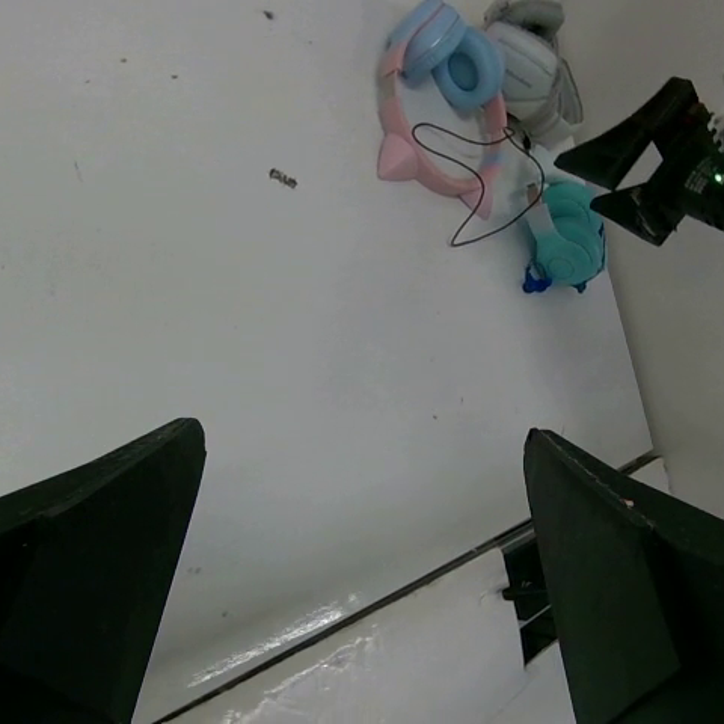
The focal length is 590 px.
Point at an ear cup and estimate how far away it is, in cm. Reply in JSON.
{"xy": [469, 76], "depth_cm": 68.2}
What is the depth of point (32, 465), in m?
0.367
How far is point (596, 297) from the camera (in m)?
0.858
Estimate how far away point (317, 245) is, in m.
0.546
